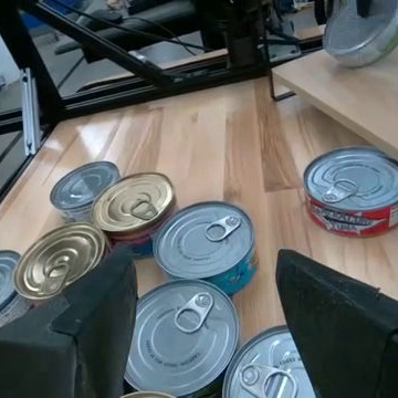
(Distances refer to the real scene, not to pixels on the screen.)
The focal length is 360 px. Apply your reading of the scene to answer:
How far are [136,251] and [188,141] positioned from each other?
203 millimetres

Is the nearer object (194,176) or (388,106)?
(388,106)

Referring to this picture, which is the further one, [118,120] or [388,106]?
[118,120]

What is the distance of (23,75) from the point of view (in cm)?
59.3

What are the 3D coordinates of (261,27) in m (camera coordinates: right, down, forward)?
(0.092, -0.256, 0.543)

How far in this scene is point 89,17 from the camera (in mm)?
721

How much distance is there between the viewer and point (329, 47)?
0.434 metres

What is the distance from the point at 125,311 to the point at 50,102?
2.076 ft

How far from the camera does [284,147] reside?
0.426 metres

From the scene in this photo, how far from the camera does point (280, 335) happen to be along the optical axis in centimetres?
22.3

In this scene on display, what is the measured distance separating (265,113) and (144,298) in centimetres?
32.7

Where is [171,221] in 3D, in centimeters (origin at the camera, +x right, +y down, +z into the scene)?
(-2.5, 2.0, 32.0)

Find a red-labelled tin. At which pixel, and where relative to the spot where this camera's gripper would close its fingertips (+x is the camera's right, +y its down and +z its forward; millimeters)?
[361,190], offset (129, -26, 194)

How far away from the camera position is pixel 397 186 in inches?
11.62

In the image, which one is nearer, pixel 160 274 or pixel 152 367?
pixel 152 367

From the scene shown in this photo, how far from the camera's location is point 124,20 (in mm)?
832

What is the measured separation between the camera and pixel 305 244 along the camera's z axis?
1.021 ft

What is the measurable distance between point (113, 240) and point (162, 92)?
0.366 m
